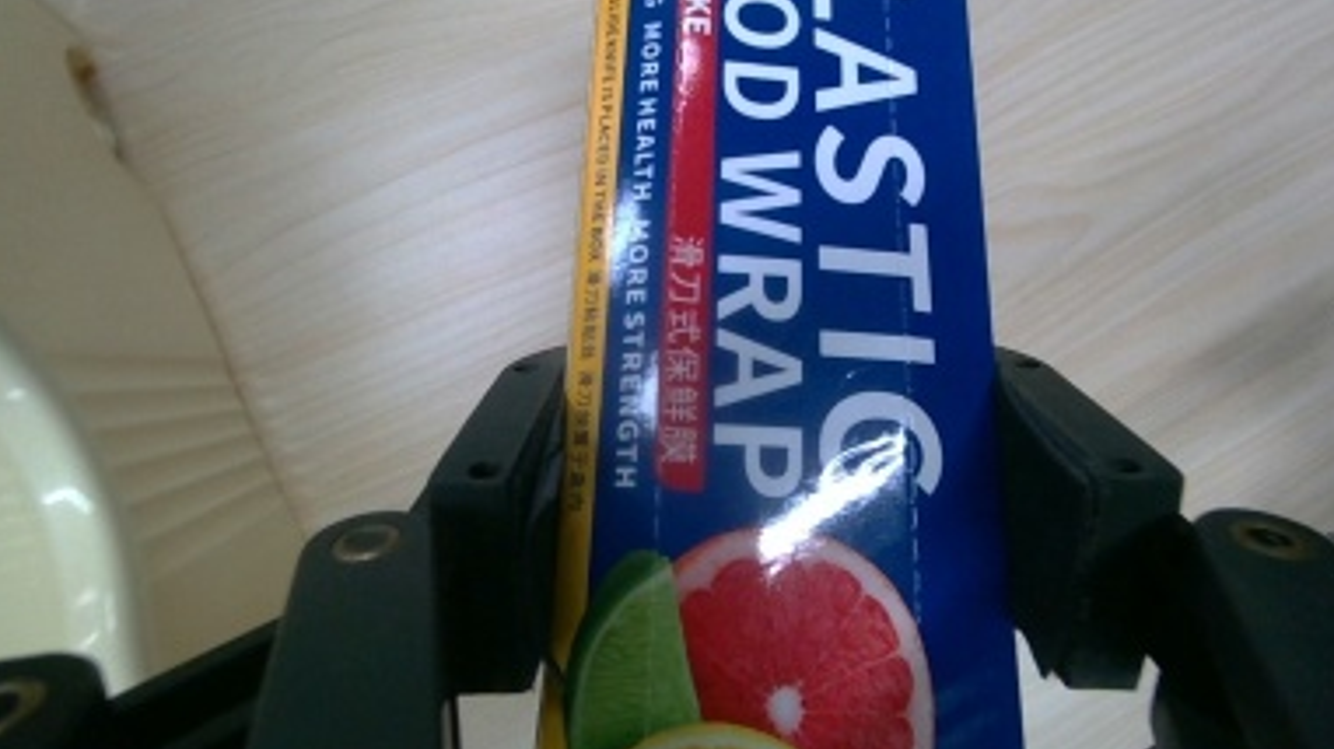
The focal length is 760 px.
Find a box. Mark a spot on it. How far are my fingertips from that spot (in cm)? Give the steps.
Where the fingertips would meet: at (758, 404), depth: about 11.4 cm
Box: at (782, 631), depth: about 8.0 cm
Forward = object depth - fingertip depth = 8.0 - 11.4 = -3.4 cm
Right of the fingertips: about 0.0 cm
Down from the fingertips: about 2.2 cm
Straight-line distance = sqrt(forward^2 + right^2 + down^2) = sqrt((-3.4)^2 + 0.0^2 + 2.2^2) = 4.0 cm
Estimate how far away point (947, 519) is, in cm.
8.7
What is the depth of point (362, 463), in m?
0.282
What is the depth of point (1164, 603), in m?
0.074
